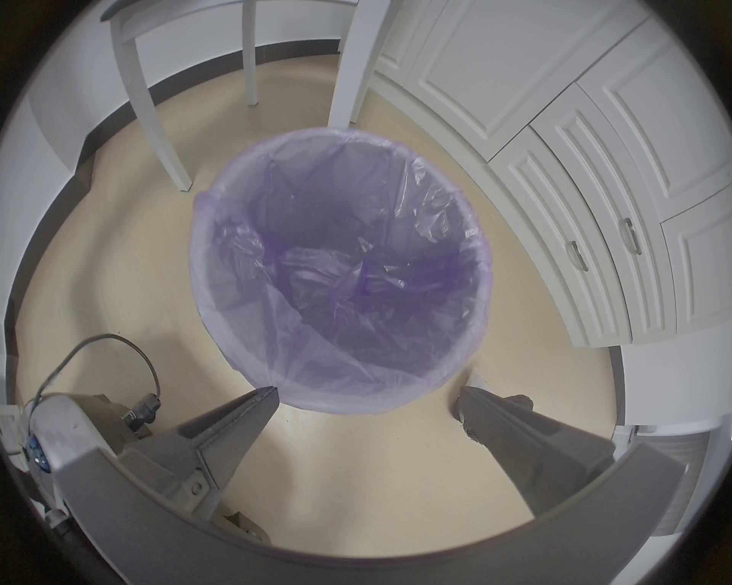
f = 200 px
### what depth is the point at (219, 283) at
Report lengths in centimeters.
Approx. 10.6 cm

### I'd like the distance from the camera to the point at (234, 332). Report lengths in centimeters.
Approx. 10.1 cm

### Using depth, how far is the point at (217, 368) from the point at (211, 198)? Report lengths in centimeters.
Approx. 29.5 cm

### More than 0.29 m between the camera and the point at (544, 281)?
Yes

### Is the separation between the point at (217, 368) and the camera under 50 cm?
Yes

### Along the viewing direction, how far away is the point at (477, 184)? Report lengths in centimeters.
Approx. 57.7 cm

